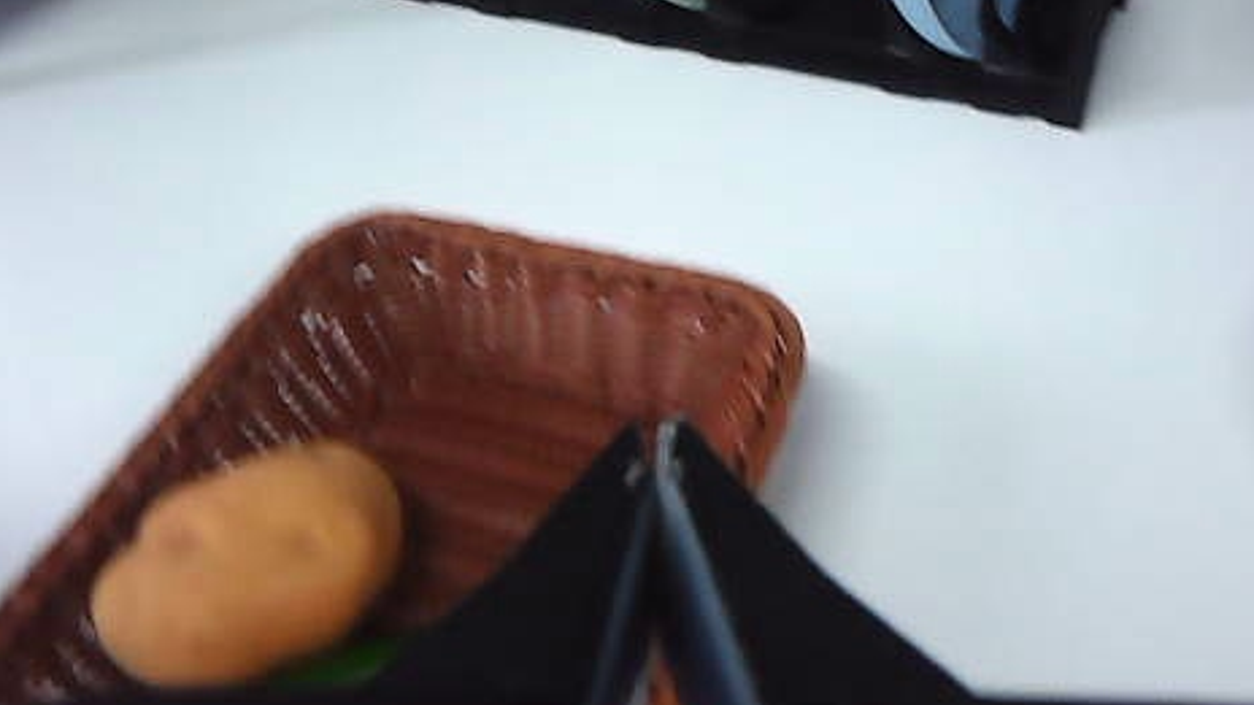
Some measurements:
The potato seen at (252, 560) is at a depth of 13.7 inches.
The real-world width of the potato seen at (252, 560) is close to 2.3 inches.
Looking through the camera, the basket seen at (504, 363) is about 18.3 inches away.
